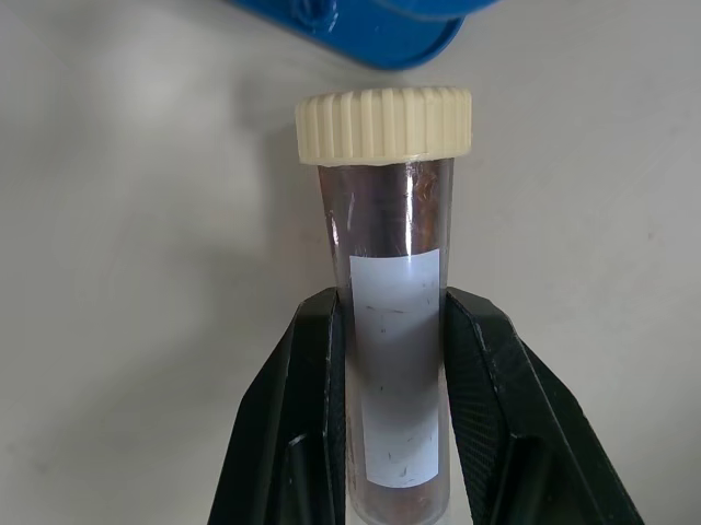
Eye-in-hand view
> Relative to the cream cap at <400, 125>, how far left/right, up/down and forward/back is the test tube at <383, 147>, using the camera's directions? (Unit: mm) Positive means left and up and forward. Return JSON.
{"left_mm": 3, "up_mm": -3, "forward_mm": 1}
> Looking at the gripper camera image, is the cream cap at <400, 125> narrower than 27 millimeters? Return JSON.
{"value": true}
